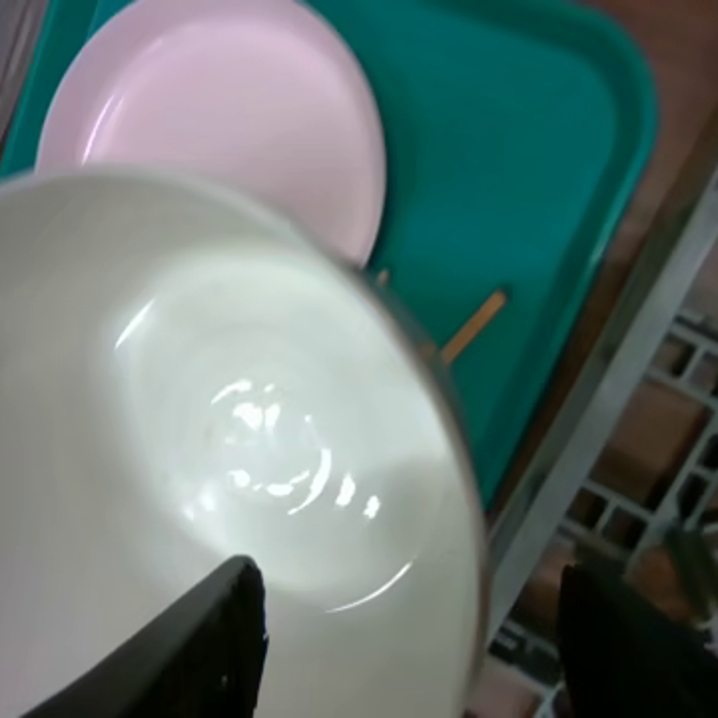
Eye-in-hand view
To hold on to the part of the white plate near (214, 88) with a single half-width crop, which side should I cut away, right or left?
Right.
Suppose the arm on whichever side of the frame is closer handles the teal plastic tray near (511, 78). Is that the left-side arm?
No.
